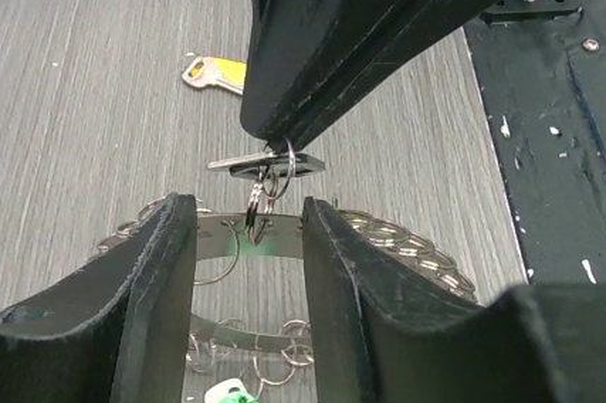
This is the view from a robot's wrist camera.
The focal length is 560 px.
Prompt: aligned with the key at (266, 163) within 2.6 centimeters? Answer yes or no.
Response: yes

